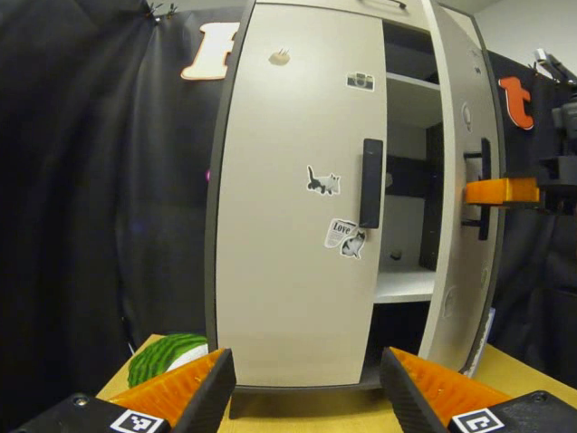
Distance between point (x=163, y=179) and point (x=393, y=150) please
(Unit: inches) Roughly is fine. That's roughly 26in.
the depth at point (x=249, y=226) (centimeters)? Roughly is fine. Around 41cm.
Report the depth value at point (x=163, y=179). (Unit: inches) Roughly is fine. It's 32in away.
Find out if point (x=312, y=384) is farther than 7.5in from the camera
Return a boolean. true
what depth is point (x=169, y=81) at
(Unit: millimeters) It's 801mm away.
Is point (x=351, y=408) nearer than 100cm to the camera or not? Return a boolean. true
